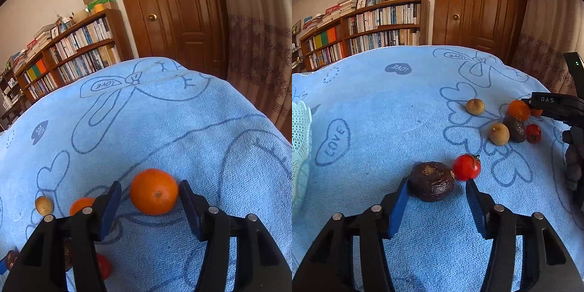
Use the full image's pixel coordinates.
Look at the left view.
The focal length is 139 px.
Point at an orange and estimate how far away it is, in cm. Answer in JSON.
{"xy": [154, 192], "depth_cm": 9.6}
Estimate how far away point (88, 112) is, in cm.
23.1
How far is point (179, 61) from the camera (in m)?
1.032
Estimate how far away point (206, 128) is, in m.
0.152
